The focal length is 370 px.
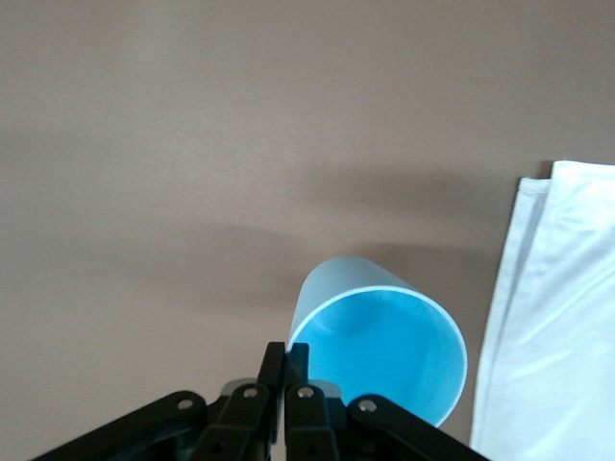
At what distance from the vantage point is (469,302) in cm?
29.6

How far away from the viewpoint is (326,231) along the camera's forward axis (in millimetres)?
297

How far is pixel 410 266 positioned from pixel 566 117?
156 millimetres

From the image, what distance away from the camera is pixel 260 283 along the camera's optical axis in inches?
12.11

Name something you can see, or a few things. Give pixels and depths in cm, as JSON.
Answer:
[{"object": "cup", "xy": [383, 345], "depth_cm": 21.9}]

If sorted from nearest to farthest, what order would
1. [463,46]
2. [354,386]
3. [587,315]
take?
[354,386]
[463,46]
[587,315]

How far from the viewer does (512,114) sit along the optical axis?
0.27m

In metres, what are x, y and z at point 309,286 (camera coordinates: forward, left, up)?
(0.216, 0.000, -0.030)

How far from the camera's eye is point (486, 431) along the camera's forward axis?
12.26 inches

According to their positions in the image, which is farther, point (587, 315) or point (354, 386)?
point (587, 315)

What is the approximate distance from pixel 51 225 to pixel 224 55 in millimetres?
203

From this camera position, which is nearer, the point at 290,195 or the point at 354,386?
the point at 354,386

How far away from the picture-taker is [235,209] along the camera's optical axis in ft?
0.98

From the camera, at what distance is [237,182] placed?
296 mm

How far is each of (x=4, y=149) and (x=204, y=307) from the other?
0.21 m

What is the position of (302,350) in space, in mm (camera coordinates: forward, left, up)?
(153, 3, -47)

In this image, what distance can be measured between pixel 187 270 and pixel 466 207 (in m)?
0.23

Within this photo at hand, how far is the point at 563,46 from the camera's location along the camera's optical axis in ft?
0.86
